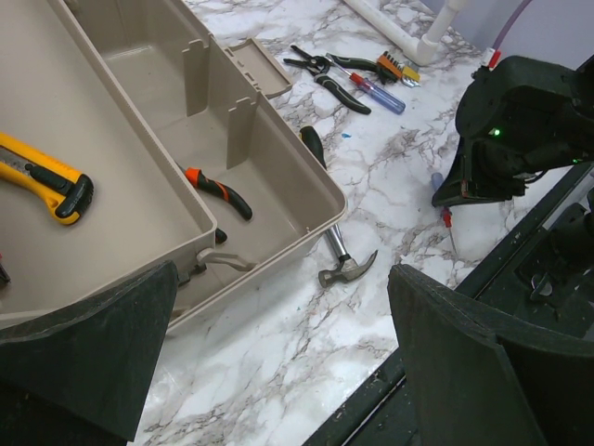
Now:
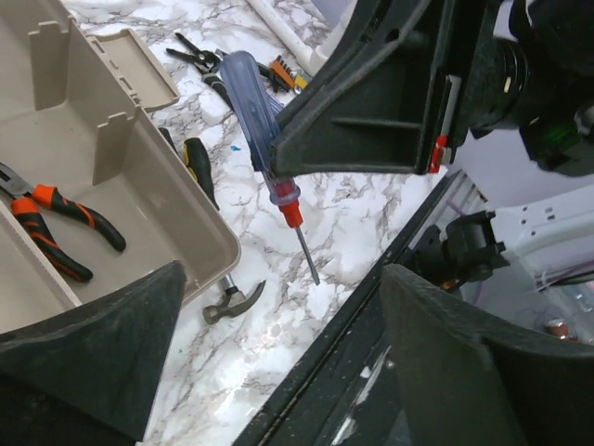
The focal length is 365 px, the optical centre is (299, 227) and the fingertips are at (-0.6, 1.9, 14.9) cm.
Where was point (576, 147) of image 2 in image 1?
out of view
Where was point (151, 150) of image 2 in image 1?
[271, 129]
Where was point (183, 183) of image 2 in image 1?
[298, 155]
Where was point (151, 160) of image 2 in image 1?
[272, 139]
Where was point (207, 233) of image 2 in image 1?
[318, 195]
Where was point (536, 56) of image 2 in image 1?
out of view
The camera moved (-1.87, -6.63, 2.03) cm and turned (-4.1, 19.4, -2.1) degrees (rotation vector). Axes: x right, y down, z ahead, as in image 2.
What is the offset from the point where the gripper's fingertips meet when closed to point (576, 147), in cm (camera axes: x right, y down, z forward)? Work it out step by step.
In image 1: out of view, so can't triangulate
Depth by eye: about 23.8 cm
Right of the camera: about 18.4 cm
Down from the camera: about -5.3 cm
Offset = (right, down, depth) - fingertips = (18.4, -5.3, 23.8) - (-0.6, 1.9, 14.9) = (19.0, -7.2, 8.9) cm
Between the fingers? no
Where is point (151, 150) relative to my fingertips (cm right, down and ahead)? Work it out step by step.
In image 1: (271, 129)
Lens distortion: small
Without the rotation = (271, 129) rotated by (4.1, -19.4, 2.1) degrees = (141, 86)
Disparity in y = 86 - 150 = -64 px
Pixels from centre = 86 - 227 = -141 px
Depth = (focal length * move down - pixels from centre * move ahead) / disparity = (365 * (-6.63) - (-141) * 2.03) / (-64) = (-2419.95 - (-286.23)) / (-64) = -2133.72 / (-64) = 33.3 cm
Right of the camera = (x - centre x) * depth / focal length = (151 - 299) * 33.3 / 365 = -13.5 cm
Down from the camera = (y - centre y) * depth / focal length = (150 - 227) * 33.3 / 365 = -7.0 cm
Offset = (right, down, depth) - fingertips = (-13.5, -7.0, 33.3) - (-0.6, 1.9, 14.9) = (-12.9, -8.9, 18.4) cm
Between the fingers? no
